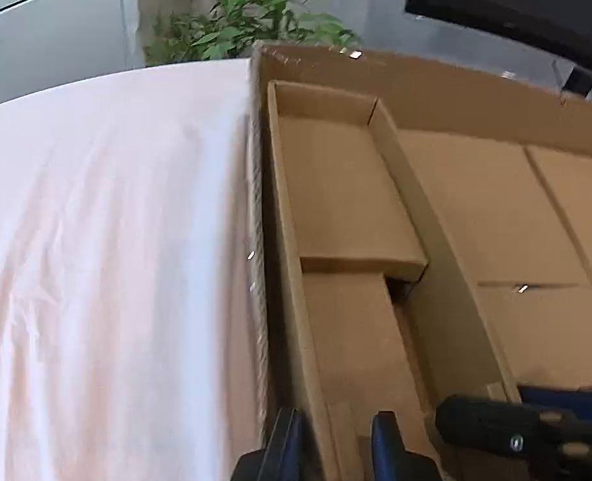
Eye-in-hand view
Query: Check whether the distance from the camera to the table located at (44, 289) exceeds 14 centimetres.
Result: yes
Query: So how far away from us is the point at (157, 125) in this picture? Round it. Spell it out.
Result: thirty-five centimetres
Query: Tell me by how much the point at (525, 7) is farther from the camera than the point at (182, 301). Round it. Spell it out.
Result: thirty-four centimetres
